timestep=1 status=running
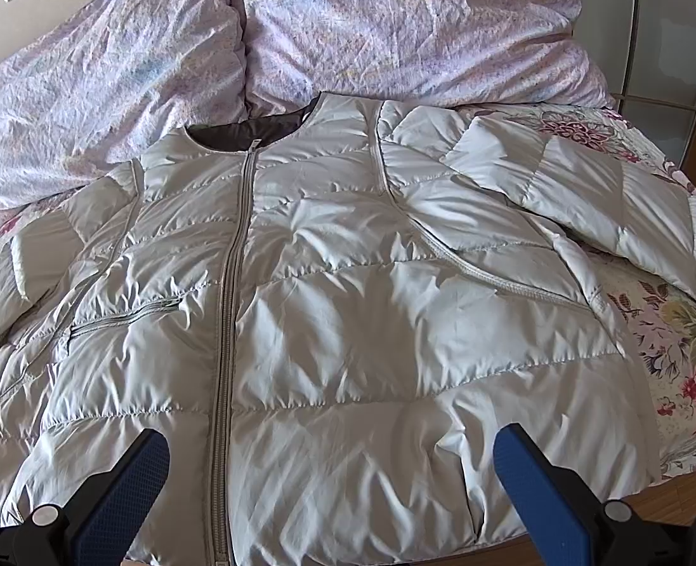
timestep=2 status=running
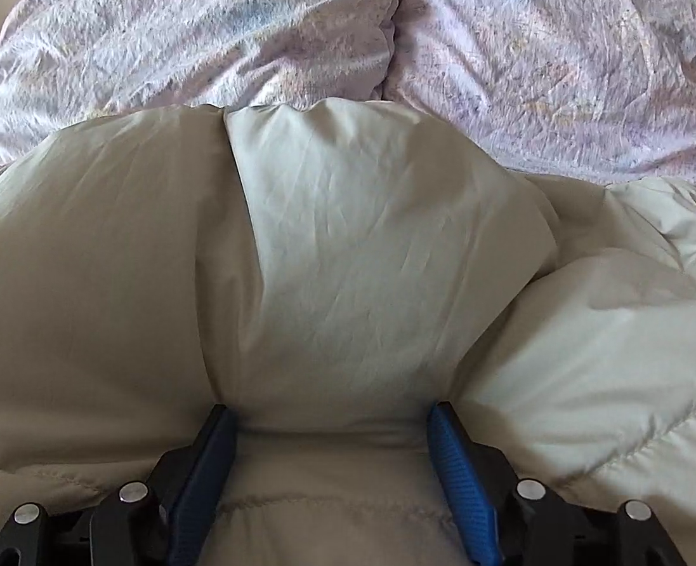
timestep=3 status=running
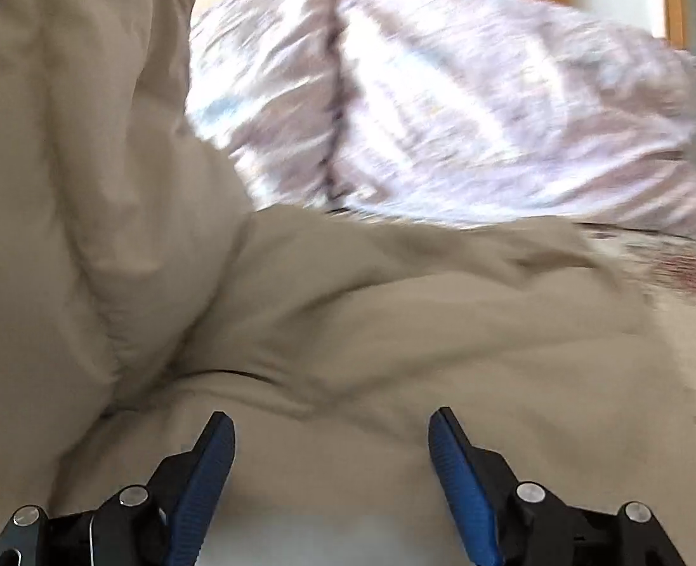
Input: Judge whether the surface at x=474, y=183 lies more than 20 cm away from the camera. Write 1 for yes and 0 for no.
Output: 1
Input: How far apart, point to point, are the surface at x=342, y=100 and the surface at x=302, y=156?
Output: 10.4 cm
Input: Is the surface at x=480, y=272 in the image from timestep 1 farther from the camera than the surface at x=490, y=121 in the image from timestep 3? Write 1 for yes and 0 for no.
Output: 0
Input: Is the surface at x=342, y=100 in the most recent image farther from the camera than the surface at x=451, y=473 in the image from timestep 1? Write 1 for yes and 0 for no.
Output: 1
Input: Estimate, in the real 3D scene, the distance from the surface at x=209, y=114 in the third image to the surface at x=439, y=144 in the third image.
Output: 30.2 cm
